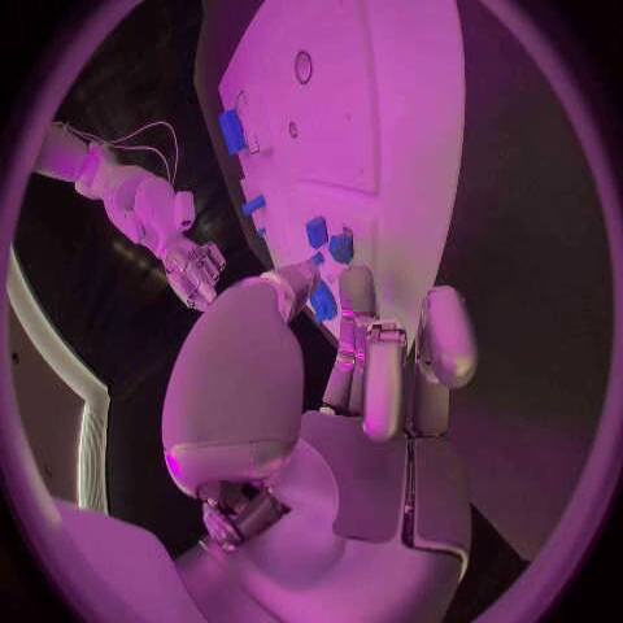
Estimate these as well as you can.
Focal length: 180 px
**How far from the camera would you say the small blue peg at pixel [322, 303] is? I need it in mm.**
237 mm.

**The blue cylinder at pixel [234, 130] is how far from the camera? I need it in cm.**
20.0 cm.

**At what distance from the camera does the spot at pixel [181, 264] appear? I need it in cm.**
23.5 cm.

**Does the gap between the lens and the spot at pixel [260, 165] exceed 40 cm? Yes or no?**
No.

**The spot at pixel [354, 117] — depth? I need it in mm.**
85 mm.

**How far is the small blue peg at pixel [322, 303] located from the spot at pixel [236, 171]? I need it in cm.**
33.1 cm.

